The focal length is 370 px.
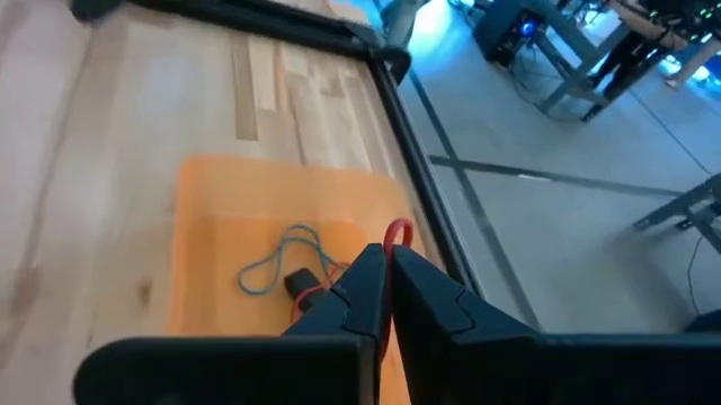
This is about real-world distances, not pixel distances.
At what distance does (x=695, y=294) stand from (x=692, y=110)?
3.334m

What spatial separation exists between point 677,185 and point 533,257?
2.462m

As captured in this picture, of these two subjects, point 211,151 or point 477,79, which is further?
point 477,79

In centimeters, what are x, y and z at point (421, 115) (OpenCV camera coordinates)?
(39.1, -52.8, 227.3)

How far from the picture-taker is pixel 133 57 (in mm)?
387

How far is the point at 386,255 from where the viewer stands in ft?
0.318

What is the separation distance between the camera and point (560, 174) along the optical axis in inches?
99.22

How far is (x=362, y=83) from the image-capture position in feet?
1.768

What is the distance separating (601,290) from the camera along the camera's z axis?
1931 mm

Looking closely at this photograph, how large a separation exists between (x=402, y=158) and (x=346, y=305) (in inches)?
16.25

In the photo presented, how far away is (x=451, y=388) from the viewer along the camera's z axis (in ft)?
0.202

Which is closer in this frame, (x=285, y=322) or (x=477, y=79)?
(x=285, y=322)

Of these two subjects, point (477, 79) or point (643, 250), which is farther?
point (477, 79)

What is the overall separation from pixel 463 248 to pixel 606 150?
3413 millimetres

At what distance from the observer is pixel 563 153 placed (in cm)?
274.7

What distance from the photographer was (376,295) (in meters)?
0.072

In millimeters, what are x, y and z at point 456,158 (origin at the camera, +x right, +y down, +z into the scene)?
(570, -247, 2134)
